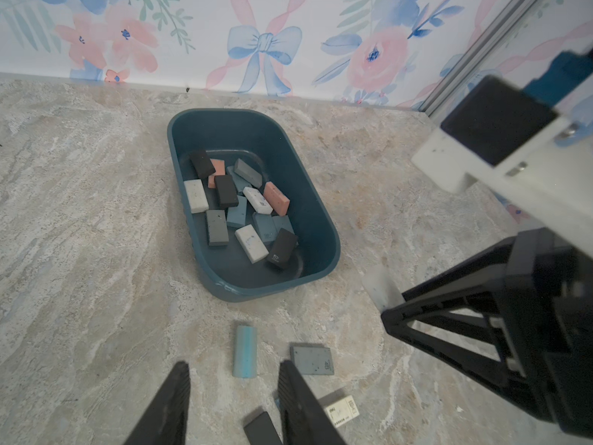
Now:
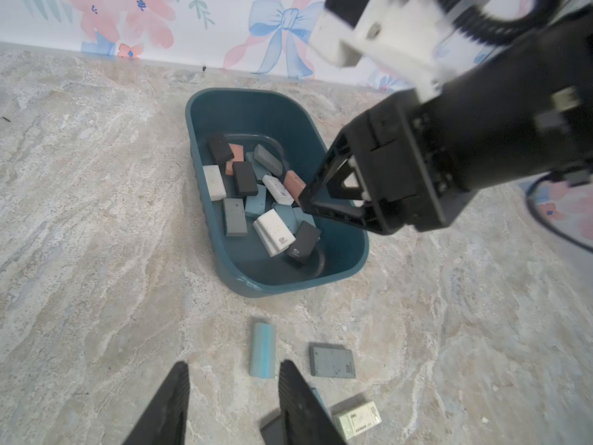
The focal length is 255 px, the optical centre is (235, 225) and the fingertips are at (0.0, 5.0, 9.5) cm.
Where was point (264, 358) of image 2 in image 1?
[246, 359]
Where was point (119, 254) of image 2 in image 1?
[106, 266]
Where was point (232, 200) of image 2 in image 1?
[214, 211]
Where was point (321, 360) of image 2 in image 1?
[301, 359]
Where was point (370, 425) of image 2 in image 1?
[348, 418]
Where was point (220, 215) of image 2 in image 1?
[203, 226]
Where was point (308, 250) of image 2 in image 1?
[286, 255]
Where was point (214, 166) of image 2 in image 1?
[197, 180]
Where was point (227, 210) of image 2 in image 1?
[210, 221]
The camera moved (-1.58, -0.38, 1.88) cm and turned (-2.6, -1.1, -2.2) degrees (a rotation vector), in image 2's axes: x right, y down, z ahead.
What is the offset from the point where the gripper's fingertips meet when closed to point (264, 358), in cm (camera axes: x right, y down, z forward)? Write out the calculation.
Match in image 1: (246, 359)
Lens distortion: small
Corrected for the turn = (246, 359) rotated by (2.6, 1.1, 2.2) degrees = (246, 345)
Shift in x = 246 − 264 = -18 px
Pixels from centre = 246 − 235 = 11 px
Depth = (focal length × move right − pixels from centre × move ahead) ÷ shift = (255 × (-1.58) − 11 × 1.88) ÷ (-18) = (-402.9 − 20.68) ÷ (-18) = -423.58 ÷ (-18) = 23.5 cm
Right of the camera ≈ 2.6 cm
Down from the camera ≈ 11.5 cm
Offset = (right, down, depth) − fingertips = (2.6, 11.5, 23.5) − (0.0, 5.0, 9.5) = (2.6, 6.5, 14.0) cm
Would closing now pinch that exact spot? no
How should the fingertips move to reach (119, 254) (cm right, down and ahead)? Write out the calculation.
Match in image 1: (106, 266)
Lens distortion: small
Corrected for the turn = (106, 266) rotated by (2.6, 1.1, 2.2) degrees = (112, 249)
Shift in x = 112 − 119 = -7 px, too small to triangulate
Depth by eye ≈ 26.0 cm
Right of the camera ≈ -11.9 cm
Down from the camera ≈ 2.7 cm
Offset = (right, down, depth) − fingertips = (-11.9, 2.7, 26.0) − (0.0, 5.0, 9.5) = (-11.9, -2.3, 16.5) cm
Would closing now pinch that exact spot? no
